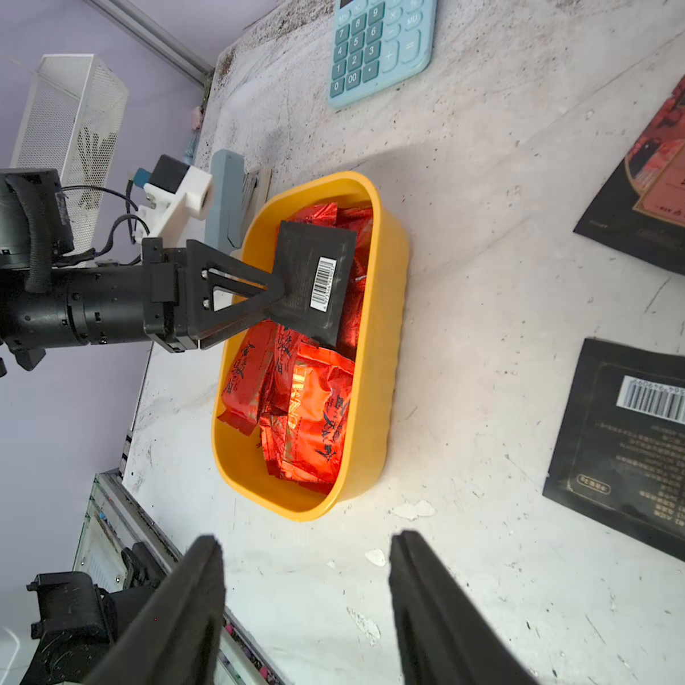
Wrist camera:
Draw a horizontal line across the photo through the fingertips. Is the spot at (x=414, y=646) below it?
Yes.
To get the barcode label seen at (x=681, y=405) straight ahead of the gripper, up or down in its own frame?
To aim directly at the barcode label seen at (x=681, y=405), the end effector must shift, in its own frame, down.
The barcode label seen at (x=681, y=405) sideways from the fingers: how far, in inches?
Looks like 7.2 in to the right.
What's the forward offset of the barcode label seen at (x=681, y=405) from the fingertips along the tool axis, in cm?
The barcode label seen at (x=681, y=405): 9.2 cm.
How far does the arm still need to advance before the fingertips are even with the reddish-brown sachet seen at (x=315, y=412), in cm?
17.1 cm in the pointing direction.
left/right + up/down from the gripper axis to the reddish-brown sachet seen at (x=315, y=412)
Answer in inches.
Move the gripper 0.3 in to the right and 3.5 in down.
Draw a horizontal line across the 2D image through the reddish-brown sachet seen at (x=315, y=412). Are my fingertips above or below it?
In the 2D image, the fingertips are below the reddish-brown sachet seen at (x=315, y=412).
